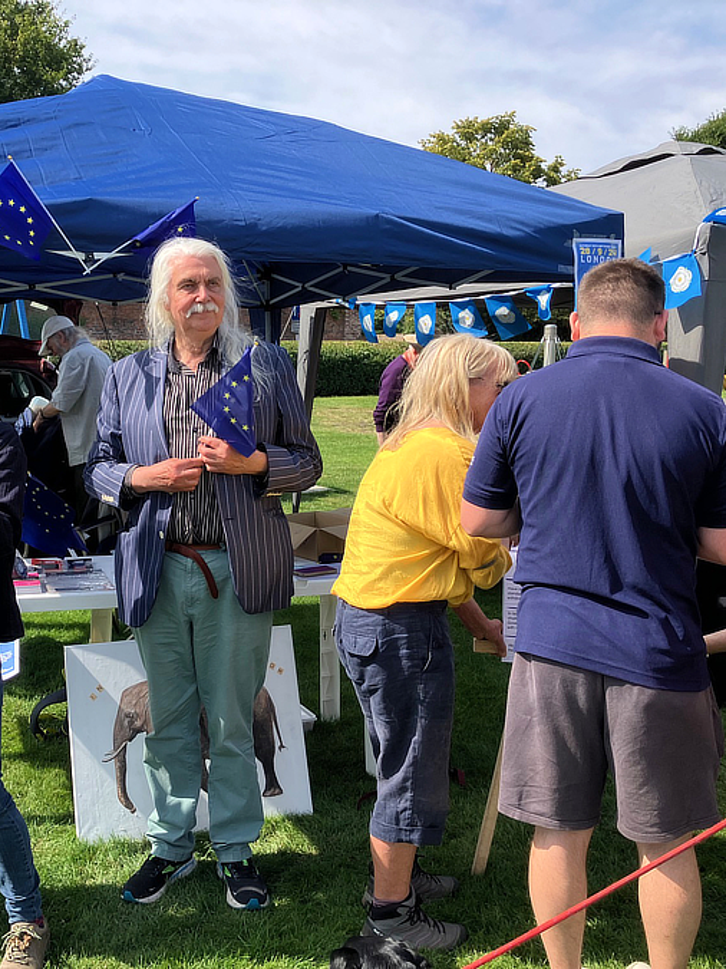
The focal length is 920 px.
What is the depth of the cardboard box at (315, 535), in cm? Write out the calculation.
Endpoints: (287, 517), (350, 517)
Actual span: about 28.3 cm
Span in the image = 350 - 287 = 63 px
Distance from the camera = focal length * actual span / span in the image = 920 * 28.3 / 63 = 413.3 cm
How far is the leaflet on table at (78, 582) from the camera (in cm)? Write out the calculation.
Endpoints: (44, 582), (112, 579)
Actual span: about 26.3 cm
Span in the image = sqrt((112 - 44)^2 + (582 - 579)^2) = 68 px
Distance from the camera = focal length * actual span / span in the image = 920 * 26.3 / 68 = 355.8 cm
